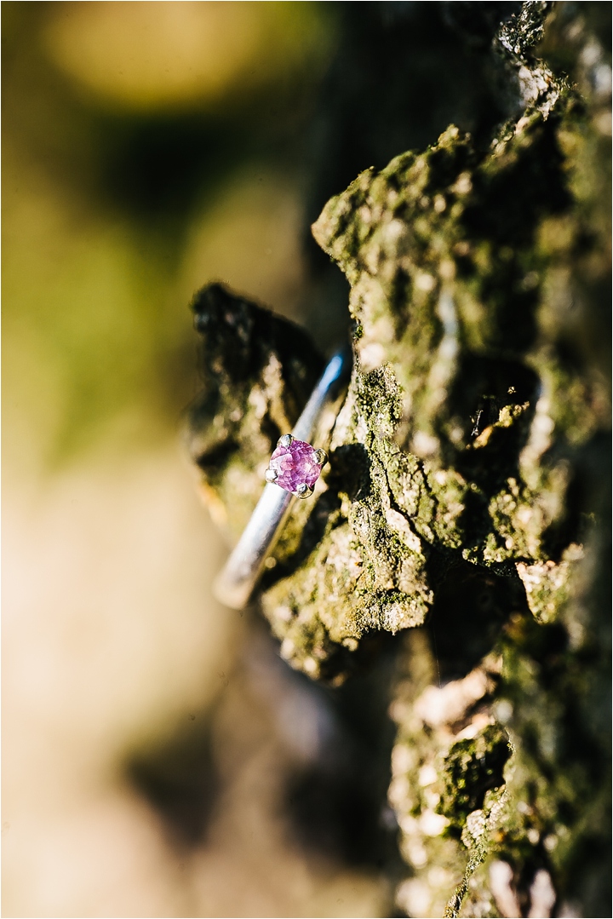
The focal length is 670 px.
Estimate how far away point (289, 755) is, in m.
0.063
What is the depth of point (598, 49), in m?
0.032
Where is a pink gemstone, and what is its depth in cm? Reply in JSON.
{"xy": [295, 465], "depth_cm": 4.2}
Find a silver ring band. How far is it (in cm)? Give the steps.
Location: (276, 499)
Endpoints: (226, 605), (346, 350)
Size in pixels = sqrt((346 - 226)^2 + (605 - 350)^2) = 282 px
Physical size: about 1.9 cm
Depth = focal length * physical size / size in pixels = 670 * 1.9 / 282 = 4.5 cm
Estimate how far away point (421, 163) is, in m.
0.034
